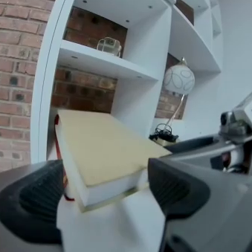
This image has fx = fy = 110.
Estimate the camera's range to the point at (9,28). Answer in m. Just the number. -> 0.182
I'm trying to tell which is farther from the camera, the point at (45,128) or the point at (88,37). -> point at (88,37)
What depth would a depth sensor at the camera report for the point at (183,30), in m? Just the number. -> 0.352
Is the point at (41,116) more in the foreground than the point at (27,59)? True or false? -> True.
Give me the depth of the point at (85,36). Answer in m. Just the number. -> 0.371
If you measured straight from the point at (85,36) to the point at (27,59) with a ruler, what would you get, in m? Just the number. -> 0.271
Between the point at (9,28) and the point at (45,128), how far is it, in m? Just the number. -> 0.476
